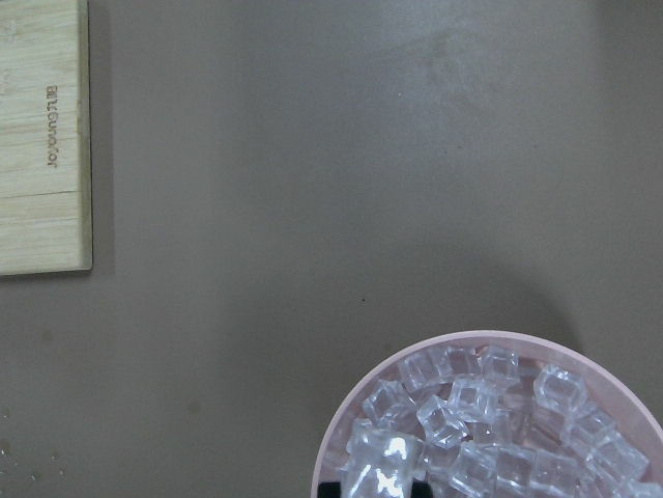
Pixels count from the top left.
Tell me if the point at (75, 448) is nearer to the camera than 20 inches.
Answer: Yep.
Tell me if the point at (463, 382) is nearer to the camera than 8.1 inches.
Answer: Nope.
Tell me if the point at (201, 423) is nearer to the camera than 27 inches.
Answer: Yep.
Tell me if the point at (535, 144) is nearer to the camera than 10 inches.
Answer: Nope.
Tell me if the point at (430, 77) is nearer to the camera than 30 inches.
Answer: Yep.
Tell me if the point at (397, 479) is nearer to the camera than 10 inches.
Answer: Yep.
